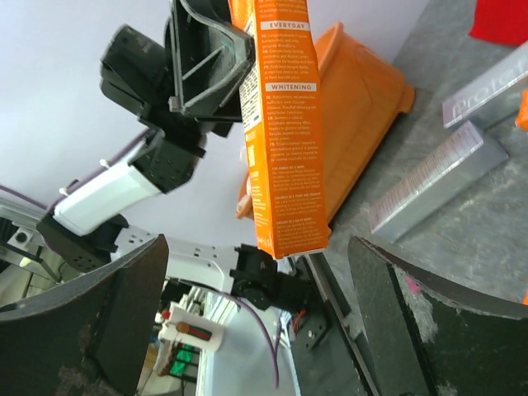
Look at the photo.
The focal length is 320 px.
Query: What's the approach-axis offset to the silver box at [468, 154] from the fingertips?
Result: 168 mm
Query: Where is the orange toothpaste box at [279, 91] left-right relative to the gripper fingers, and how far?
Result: right: 11 mm
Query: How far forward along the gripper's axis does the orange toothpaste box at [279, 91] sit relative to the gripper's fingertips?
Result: 62 mm
